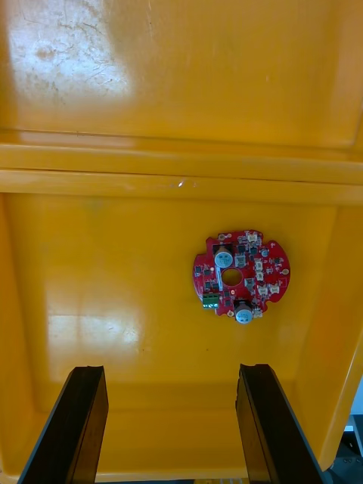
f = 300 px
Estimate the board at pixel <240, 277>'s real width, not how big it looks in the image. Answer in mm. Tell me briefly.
About 90 millimetres.

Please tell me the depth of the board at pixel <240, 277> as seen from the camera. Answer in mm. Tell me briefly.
287 millimetres or so.

